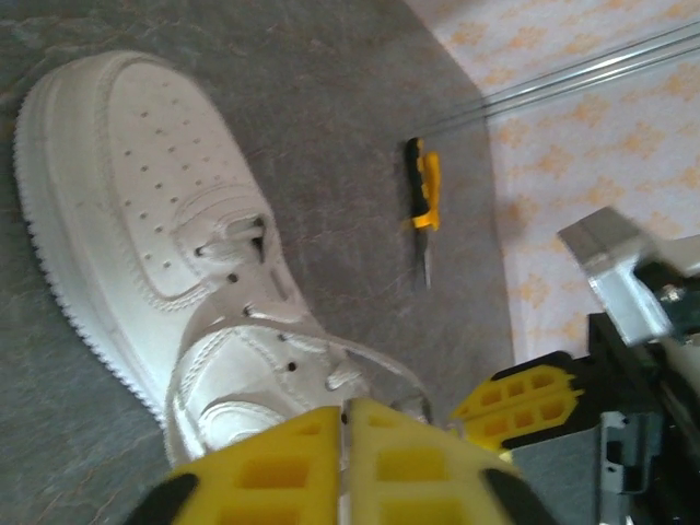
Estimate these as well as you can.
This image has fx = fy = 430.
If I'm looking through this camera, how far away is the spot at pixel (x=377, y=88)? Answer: 42.6 centimeters.
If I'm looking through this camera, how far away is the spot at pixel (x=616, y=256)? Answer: 14.4 centimeters.
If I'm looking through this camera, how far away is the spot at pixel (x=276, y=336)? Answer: 15.8 centimeters.
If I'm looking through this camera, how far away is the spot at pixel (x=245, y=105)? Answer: 27.1 centimeters.
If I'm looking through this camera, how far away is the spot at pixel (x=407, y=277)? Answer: 42.2 centimeters.
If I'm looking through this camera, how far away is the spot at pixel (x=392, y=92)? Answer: 45.1 centimeters.
